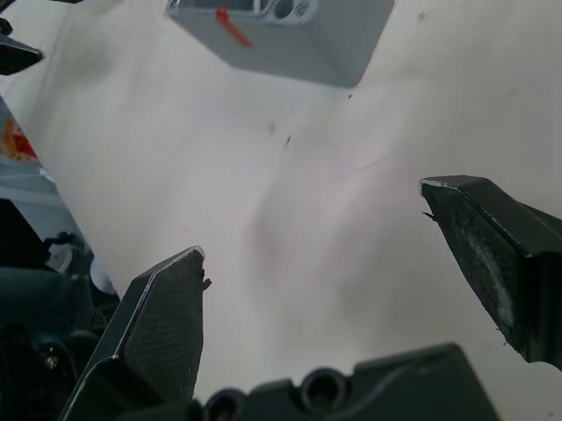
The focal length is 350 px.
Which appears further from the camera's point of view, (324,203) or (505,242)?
(324,203)

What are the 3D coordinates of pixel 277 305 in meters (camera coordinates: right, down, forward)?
(-0.001, 0.039, 0.138)

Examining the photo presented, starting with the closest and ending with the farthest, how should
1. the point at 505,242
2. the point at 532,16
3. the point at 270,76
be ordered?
the point at 505,242
the point at 532,16
the point at 270,76

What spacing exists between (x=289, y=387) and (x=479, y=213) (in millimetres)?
52

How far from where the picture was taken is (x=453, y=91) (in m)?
0.122

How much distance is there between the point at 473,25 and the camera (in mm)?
123

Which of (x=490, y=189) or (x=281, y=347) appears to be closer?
(x=490, y=189)

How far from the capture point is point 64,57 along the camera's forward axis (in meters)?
0.314

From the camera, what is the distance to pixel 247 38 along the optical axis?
0.438 feet

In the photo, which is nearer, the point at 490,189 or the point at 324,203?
the point at 490,189

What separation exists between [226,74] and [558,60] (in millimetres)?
146

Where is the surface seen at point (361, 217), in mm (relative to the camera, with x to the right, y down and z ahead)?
(30, 4, 127)

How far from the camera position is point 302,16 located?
0.108 metres

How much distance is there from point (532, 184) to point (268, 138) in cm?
10.7

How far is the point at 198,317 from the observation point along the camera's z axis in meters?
0.091

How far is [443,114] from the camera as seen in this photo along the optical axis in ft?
0.400

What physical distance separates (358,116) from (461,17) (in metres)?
0.050

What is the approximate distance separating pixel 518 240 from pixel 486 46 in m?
0.089

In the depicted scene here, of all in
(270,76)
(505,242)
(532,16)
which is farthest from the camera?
(270,76)

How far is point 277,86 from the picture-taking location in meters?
0.166

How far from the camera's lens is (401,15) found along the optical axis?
0.137 metres

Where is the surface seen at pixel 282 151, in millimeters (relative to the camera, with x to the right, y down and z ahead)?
(1, -26, 159)

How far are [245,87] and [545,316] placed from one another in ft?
0.517
